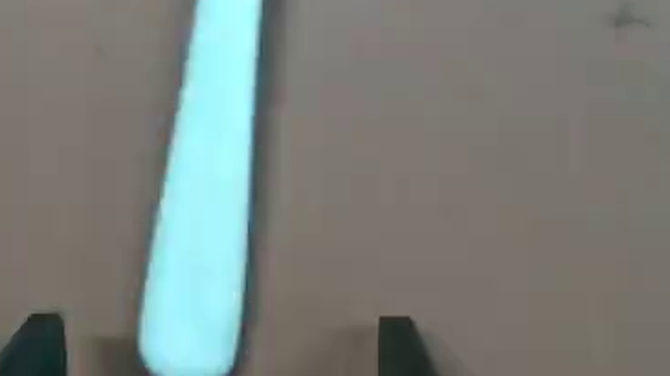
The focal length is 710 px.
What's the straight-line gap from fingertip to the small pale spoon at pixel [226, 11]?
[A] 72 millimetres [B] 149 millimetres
[A]
